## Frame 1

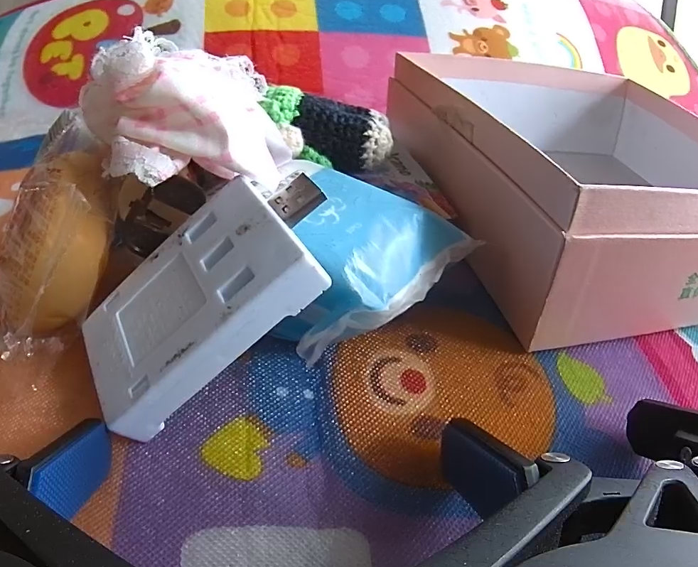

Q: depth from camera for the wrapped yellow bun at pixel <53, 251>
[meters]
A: 0.145 m
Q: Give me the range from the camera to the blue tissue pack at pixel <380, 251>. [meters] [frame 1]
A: 0.172 m
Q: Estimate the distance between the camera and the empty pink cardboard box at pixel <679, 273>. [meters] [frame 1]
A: 0.192 m
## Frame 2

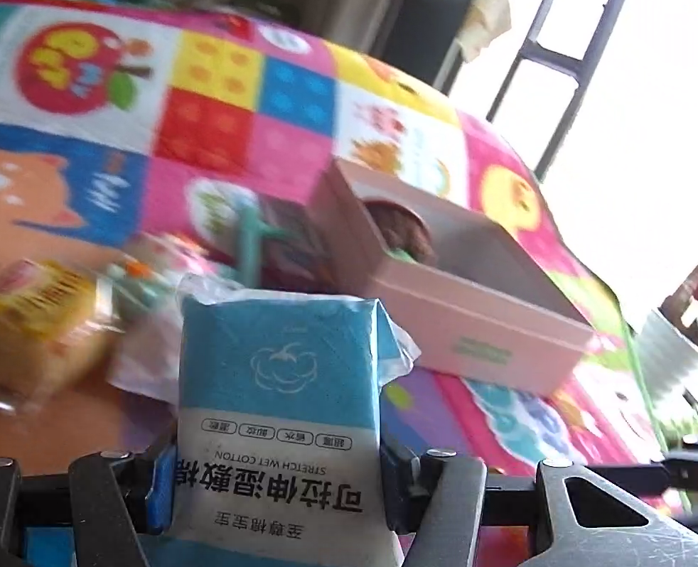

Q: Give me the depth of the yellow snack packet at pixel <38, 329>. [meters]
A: 0.180 m
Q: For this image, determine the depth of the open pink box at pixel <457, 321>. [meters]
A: 0.336 m
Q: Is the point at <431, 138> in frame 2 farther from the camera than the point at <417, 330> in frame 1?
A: yes
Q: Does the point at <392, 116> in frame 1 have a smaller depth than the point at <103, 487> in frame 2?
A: no
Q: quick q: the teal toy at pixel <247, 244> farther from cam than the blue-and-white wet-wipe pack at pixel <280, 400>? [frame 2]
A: yes
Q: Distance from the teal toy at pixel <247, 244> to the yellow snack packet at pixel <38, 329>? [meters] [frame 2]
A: 0.174 m
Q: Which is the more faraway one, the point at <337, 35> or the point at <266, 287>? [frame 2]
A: the point at <337, 35>
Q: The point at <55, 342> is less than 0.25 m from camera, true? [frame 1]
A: yes
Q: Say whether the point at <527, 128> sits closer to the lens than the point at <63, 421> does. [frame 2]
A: no
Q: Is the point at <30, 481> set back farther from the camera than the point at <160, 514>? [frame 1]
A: no
